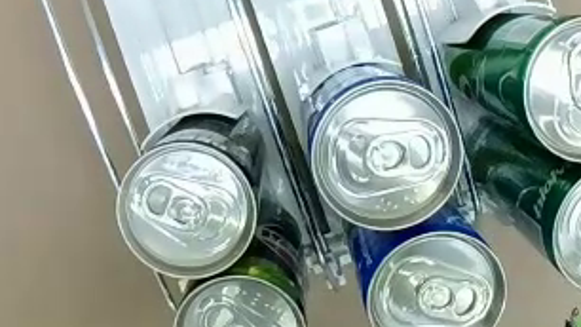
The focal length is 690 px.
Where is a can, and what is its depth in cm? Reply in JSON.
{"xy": [430, 276], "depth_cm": 23.7}
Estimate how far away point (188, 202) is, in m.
0.244
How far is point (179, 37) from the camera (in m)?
0.348
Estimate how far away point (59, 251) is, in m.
0.375
